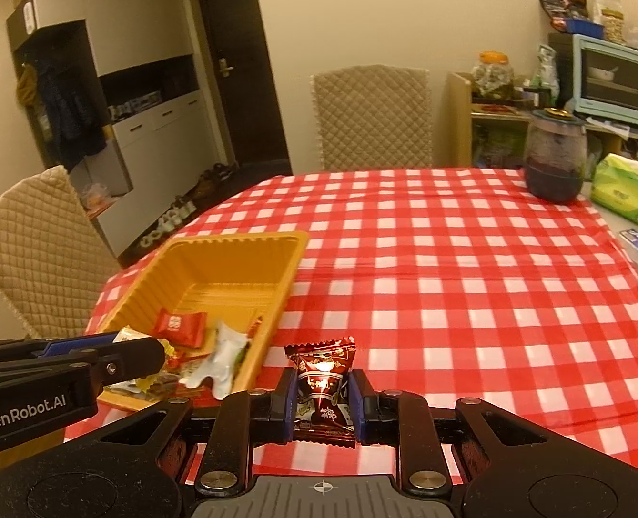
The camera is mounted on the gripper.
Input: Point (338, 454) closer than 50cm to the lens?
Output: Yes.
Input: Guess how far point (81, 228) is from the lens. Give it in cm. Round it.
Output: 92cm.
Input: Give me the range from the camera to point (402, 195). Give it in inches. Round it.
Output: 25in.
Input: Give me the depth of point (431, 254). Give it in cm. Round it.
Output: 47cm.
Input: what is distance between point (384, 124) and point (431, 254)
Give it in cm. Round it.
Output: 91cm.
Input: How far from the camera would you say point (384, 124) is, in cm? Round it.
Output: 123cm.
